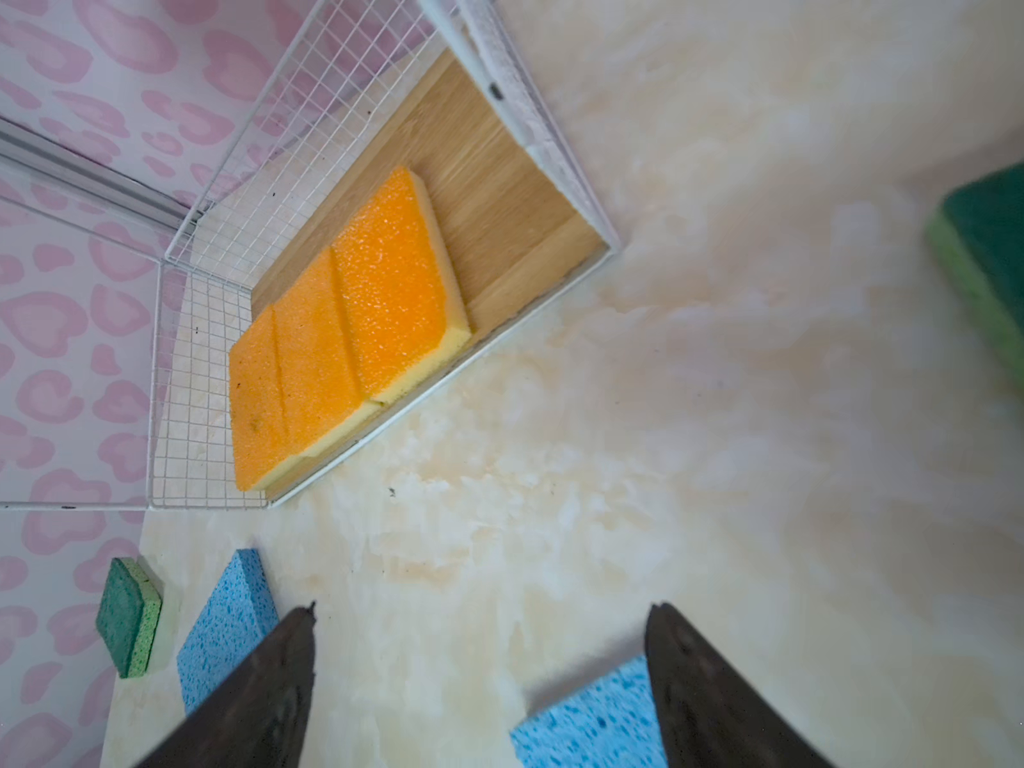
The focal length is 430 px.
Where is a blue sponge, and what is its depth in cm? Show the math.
Pixel: (236, 619)
Edge pixels: (185, 711), (263, 574)
Apparent size = √((263 − 185)² + (711 − 574)²) = 158 px
Physical size ≈ 12.4 cm
Distance = focal length × physical size ÷ apparent size = 430 × 12.4 ÷ 158 = 33.7 cm
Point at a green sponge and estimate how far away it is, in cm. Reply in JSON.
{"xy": [130, 606], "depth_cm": 42.6}
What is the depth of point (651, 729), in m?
0.14
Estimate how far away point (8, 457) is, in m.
0.48
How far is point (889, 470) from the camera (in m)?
0.13
